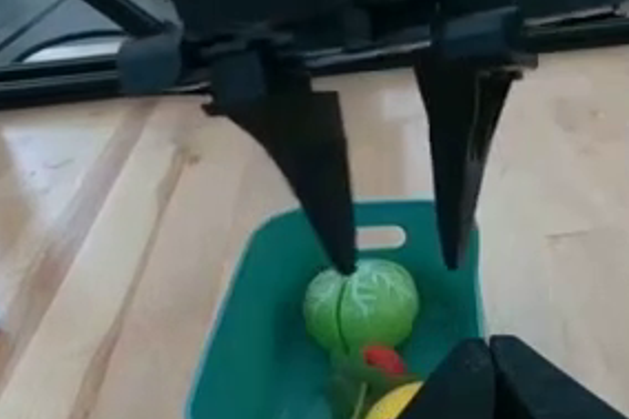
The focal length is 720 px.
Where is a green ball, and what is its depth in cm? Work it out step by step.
Location: (359, 307)
Edge pixels: (303, 311), (418, 299)
Apparent size = √((418 − 303)² + (311 − 299)²) = 116 px
Actual size ≈ 5.2 cm
Depth = focal length × actual size / apparent size = 720 × 5.2 / 116 = 32.3 cm
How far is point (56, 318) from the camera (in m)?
0.389
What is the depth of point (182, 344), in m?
0.364
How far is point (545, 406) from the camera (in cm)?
7.9
